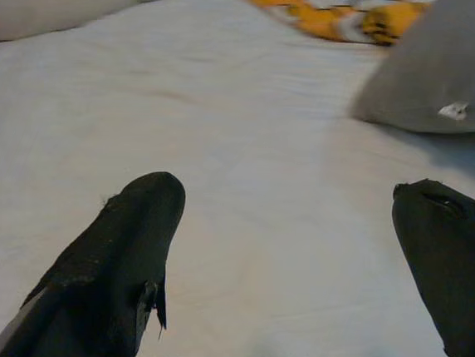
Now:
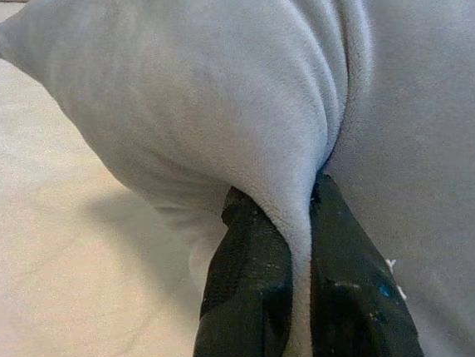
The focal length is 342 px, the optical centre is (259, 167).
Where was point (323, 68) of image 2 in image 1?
out of view
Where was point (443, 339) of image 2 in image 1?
out of view
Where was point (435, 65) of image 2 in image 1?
out of view
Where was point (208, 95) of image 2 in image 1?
out of view
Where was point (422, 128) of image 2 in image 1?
out of view
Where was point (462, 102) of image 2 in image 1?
out of view
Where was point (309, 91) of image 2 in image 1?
out of view
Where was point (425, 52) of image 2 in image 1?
out of view
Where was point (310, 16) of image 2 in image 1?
out of view
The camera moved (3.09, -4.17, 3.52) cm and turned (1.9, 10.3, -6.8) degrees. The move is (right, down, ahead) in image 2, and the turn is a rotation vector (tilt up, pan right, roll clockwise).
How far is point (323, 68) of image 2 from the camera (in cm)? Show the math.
Same point in image 1: out of view, so can't triangulate
Estimated depth: about 8.3 cm
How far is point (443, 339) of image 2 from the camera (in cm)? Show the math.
Same point in image 1: out of view, so can't triangulate
Estimated depth: about 8.6 cm
